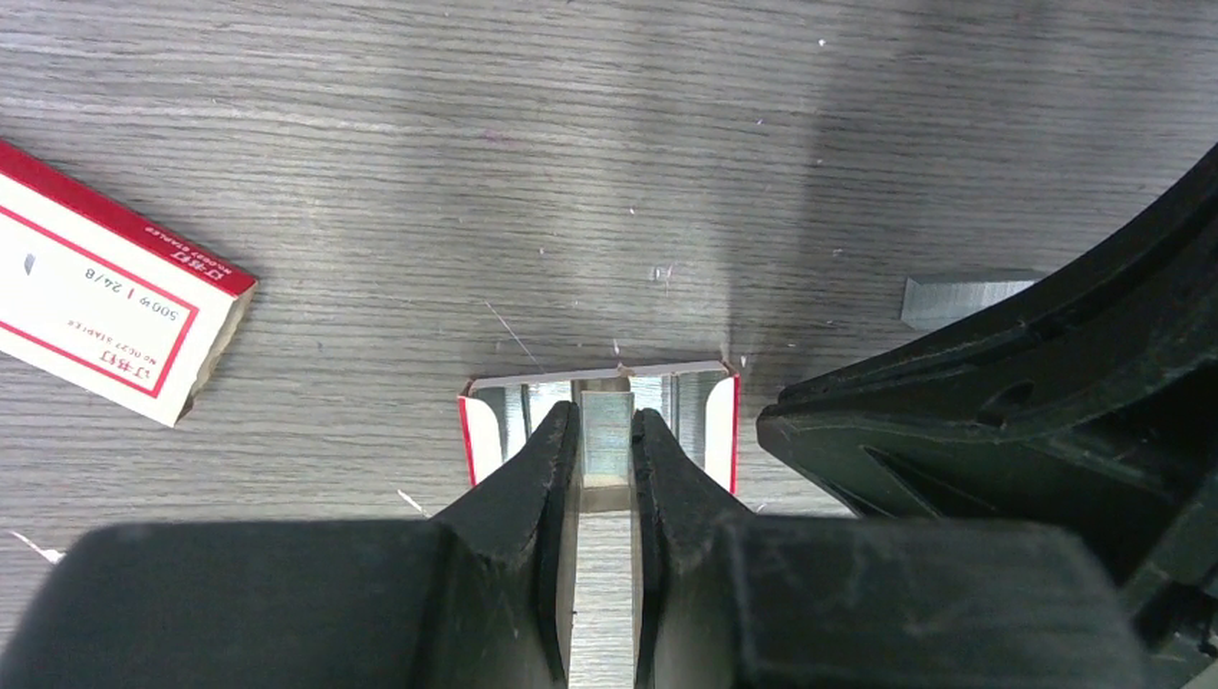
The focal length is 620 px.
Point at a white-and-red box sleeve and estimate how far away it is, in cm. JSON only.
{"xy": [107, 309], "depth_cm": 13.4}
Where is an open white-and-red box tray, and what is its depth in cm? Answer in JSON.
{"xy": [496, 431], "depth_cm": 15.8}
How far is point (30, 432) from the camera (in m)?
0.16
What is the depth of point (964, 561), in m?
0.03
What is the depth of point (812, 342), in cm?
16.7
